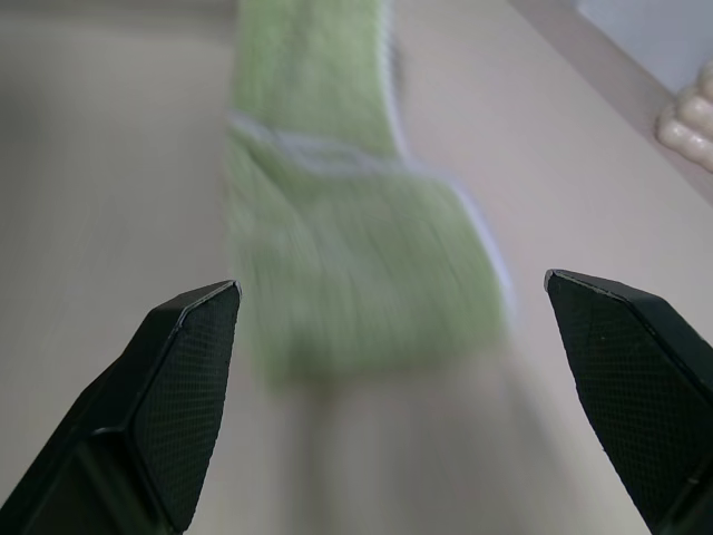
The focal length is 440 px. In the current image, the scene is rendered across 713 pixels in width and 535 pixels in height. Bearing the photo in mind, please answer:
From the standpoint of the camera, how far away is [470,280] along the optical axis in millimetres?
223

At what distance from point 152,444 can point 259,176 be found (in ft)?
0.623

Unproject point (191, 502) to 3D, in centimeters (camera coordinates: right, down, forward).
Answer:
(-2.6, 3.8, 7.1)

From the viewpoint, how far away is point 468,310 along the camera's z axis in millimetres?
207

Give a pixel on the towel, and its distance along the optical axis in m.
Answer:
[357, 256], 0.213 m

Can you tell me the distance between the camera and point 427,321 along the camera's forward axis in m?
0.198

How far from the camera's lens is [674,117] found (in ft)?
1.499

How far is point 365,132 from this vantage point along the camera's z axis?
11.53 inches

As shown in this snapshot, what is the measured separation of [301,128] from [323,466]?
20.2 cm

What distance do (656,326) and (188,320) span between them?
76 mm

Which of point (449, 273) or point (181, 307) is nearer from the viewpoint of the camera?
point (181, 307)

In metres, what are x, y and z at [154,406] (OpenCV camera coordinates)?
(-0.028, 0.020, 0.062)

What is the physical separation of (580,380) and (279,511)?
0.094m

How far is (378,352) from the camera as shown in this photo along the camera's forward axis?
0.181 metres

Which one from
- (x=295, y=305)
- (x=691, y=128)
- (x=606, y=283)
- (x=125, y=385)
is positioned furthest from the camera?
(x=691, y=128)

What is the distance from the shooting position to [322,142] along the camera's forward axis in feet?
0.895

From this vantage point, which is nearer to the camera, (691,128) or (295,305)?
(295,305)

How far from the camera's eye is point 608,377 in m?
0.079
